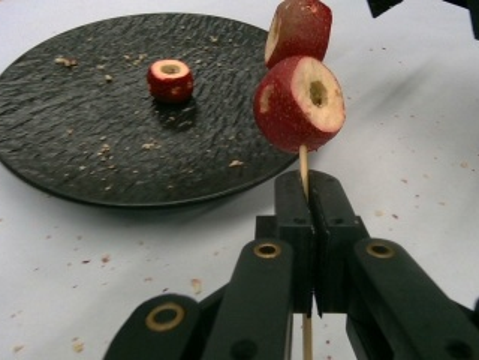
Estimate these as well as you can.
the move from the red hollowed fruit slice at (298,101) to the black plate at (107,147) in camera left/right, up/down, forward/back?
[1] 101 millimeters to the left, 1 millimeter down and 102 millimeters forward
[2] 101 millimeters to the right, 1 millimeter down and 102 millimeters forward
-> 1
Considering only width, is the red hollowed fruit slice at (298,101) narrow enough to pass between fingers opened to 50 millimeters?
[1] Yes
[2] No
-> 1
